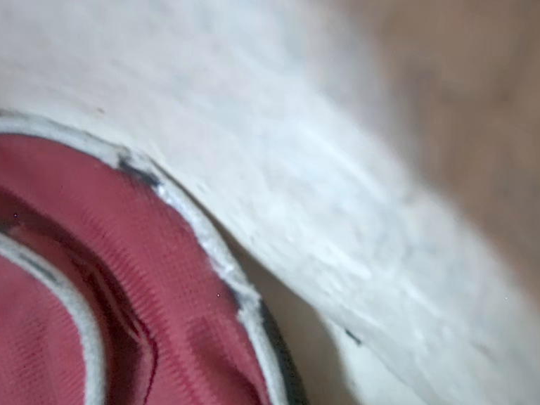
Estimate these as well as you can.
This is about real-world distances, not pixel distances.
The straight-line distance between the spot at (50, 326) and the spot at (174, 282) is 3 centimeters.
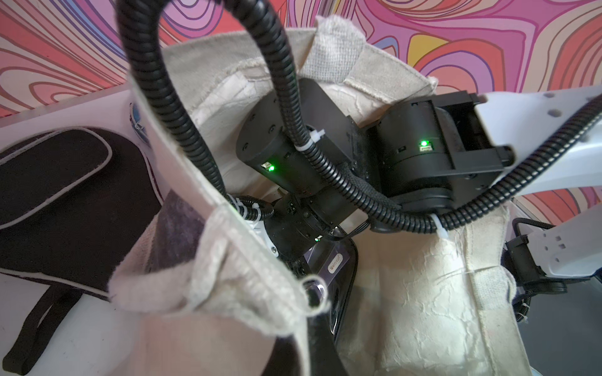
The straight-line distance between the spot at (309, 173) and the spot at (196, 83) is 8 centimeters.
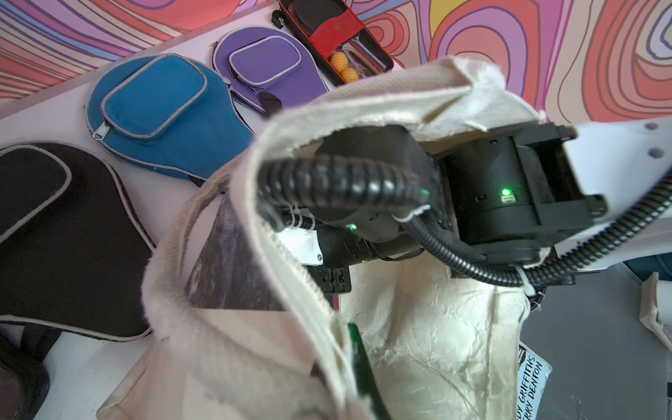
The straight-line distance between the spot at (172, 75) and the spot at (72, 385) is 40 centimeters.
